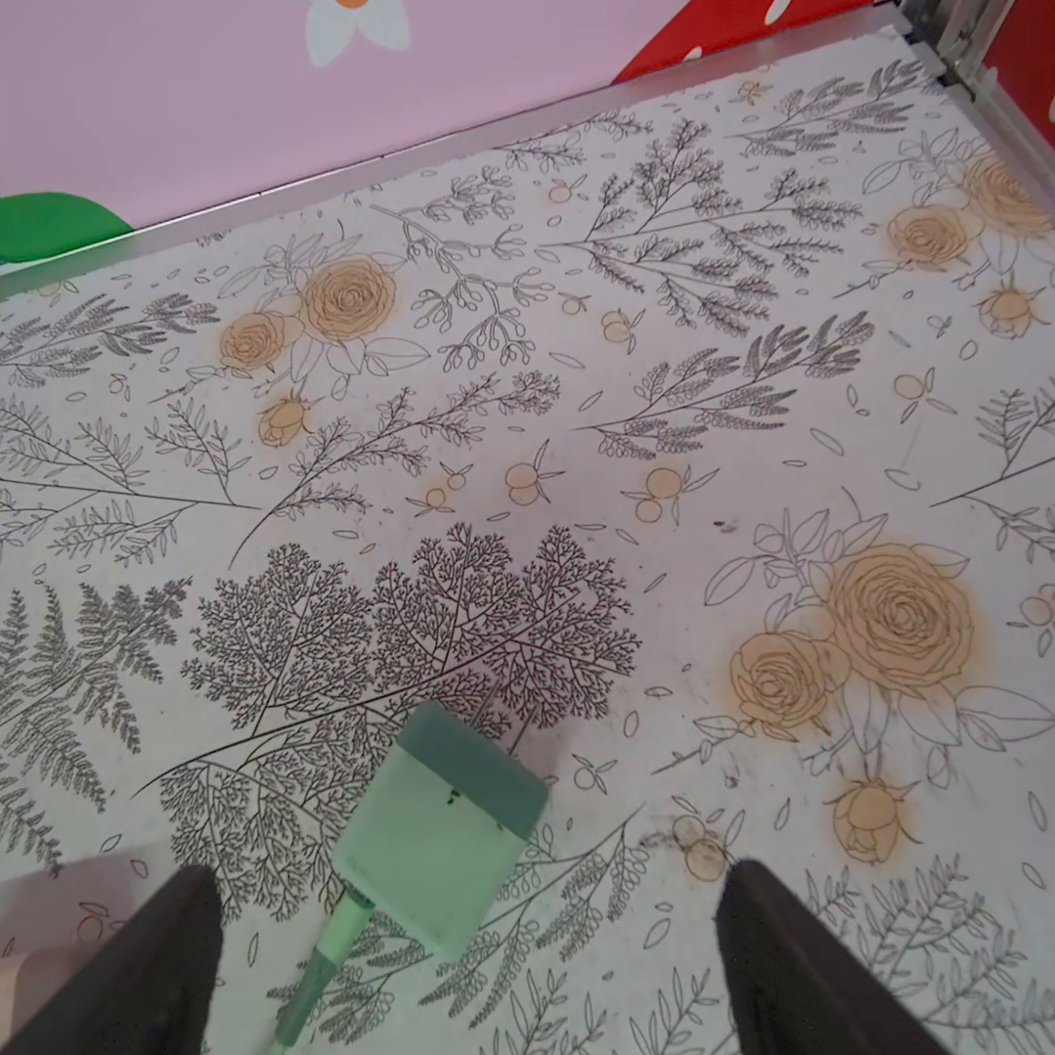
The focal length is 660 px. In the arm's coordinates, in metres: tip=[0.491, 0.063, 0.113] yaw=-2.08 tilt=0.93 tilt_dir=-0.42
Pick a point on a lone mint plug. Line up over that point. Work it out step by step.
Lone mint plug: pixel (438, 840)
Going straight down, the gripper lands at: (516, 896)
Gap right in the image ≈ -0.018 m
Gap up in the image ≈ 0.012 m
Image right, in the arm's axes = (cos(yaw), sin(yaw)) = (cos(-2.08), sin(-2.08)) = (-0.487, -0.873)
Image up, in the arm's axes = (-sin(yaw), cos(yaw)) = (0.873, -0.487)
Move = gap right * image right + gap up * image up = -0.018 * (-0.487, -0.873) + 0.012 * (0.873, -0.487) = (0.019, 0.010) m
Target = tip + move = (0.491, 0.063) + (0.019, 0.010) = (0.510, 0.073) m
Distance to move = sqrt(0.019^2 + 0.010^2) = 0.021 m
Lined up before the move (within 0.02 m)? 0.021 >= 0.02, so no
